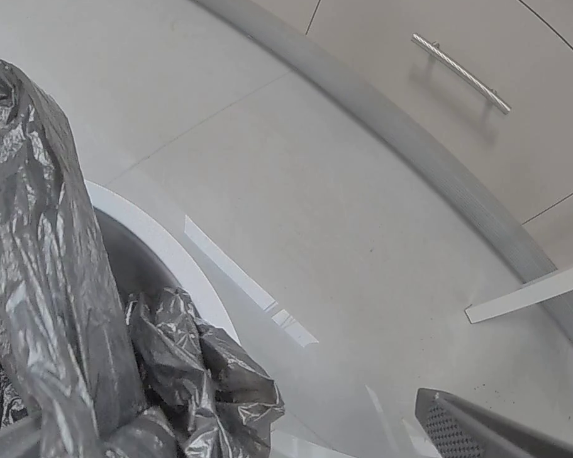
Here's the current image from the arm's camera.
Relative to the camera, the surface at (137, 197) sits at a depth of 40.1 centimeters.
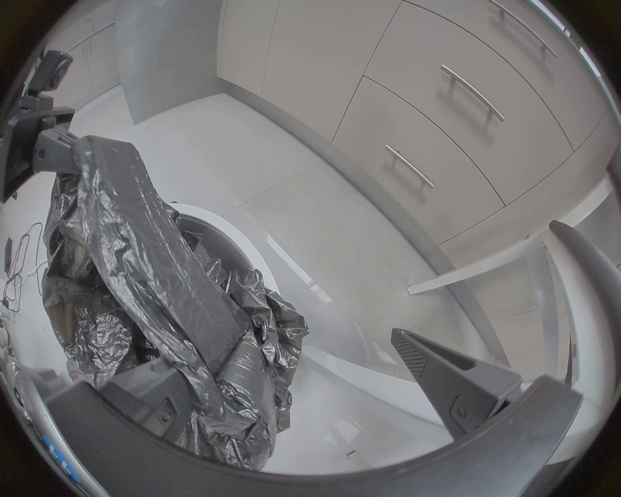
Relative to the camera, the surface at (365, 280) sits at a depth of 44.7 centimeters.
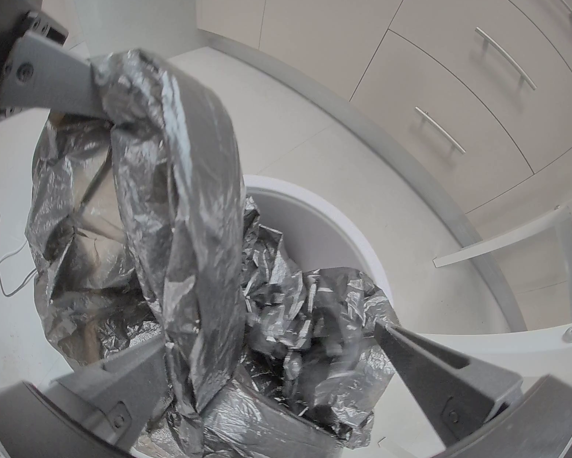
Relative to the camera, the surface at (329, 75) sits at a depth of 43.7 centimeters.
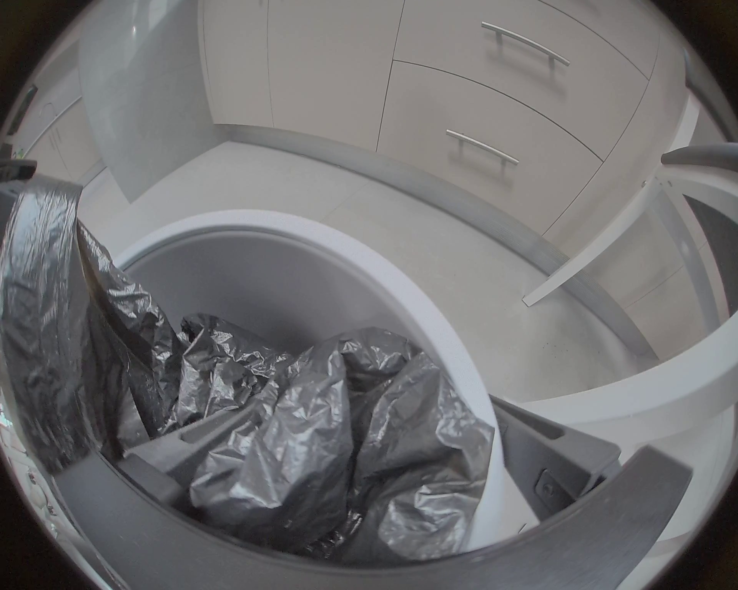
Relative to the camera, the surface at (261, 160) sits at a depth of 56.2 centimeters.
